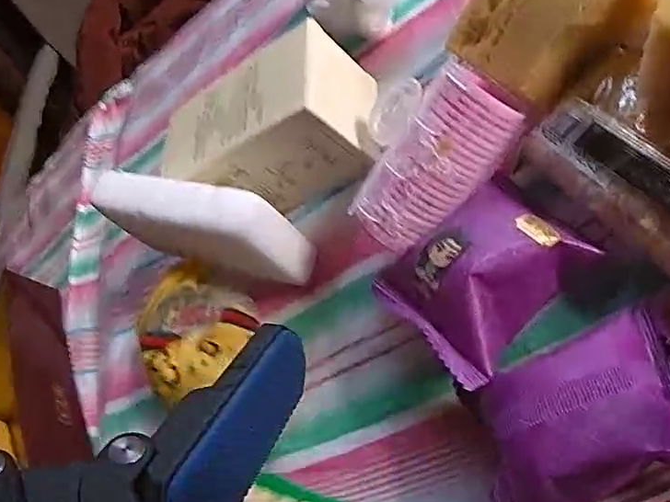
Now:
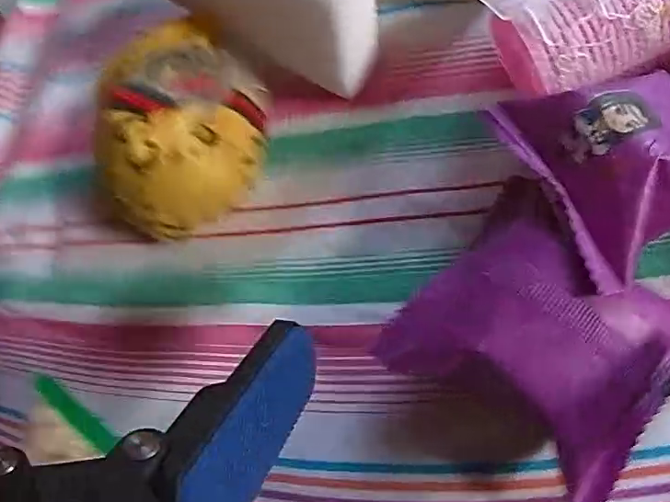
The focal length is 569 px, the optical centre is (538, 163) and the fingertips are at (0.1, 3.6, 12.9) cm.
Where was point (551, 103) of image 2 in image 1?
[402, 260]
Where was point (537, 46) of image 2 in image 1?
[372, 225]
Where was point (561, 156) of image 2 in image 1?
[421, 296]
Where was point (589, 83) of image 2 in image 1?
[425, 231]
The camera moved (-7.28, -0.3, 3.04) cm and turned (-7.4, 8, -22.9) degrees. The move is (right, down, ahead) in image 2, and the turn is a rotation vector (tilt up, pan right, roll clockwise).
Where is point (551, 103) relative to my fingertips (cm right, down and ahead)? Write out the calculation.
Same point in image 1: (402, 260)
Lens distortion: small
Without the rotation = (402, 260) rotated by (7.4, -8, 22.9) degrees = (304, 111)
Parallax in x = 304 − 551 = -247 px
Pixels from centre = 304 − 538 = -234 px
Depth = (focal length × move right − pixels from centre × move ahead) / parallax = (569 × (-7.28) − (-234) × 3.04) / (-247) = (-4142.32 − (-711.36)) / (-247) = -3430.96 / (-247) = 13.9 cm
Right of the camera = (x − centre x) × depth / focal length = (551 − 538) × 13.9 / 569 = 0.3 cm
Down from the camera = (y − centre y) × depth / focal length = (103 − 163) × 13.9 / 569 = -1.5 cm
From the fingertips = (right, down, depth) − fingertips = (0.3, -1.5, 13.9) − (0.1, 3.6, 12.9) = (0.2, -5.1, 1.0) cm
If I closed now, would that point be between the fingertips? no
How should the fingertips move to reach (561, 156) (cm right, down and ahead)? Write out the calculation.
Same point in image 1: (421, 296)
Lens distortion: small
Without the rotation = (421, 296) rotated by (7.4, -8, 22.9) degrees = (310, 153)
Parallax in x = 310 − 561 = -251 px
Pixels from centre = 310 − 538 = -228 px
Depth = (focal length × move right − pixels from centre × move ahead) / parallax = (569 × (-7.28) − (-228) × 3.04) / (-251) = (-4142.32 − (-693.12)) / (-251) = -3449.2 / (-251) = 13.7 cm
Right of the camera = (x − centre x) × depth / focal length = (561 − 538) × 13.7 / 569 = 0.6 cm
Down from the camera = (y − centre y) × depth / focal length = (156 − 163) × 13.7 / 569 = -0.2 cm
From the fingertips = (right, down, depth) − fingertips = (0.6, -0.2, 13.7) − (0.1, 3.6, 12.9) = (0.5, -3.8, 0.8) cm
If I closed now, would that point be between the fingertips? no
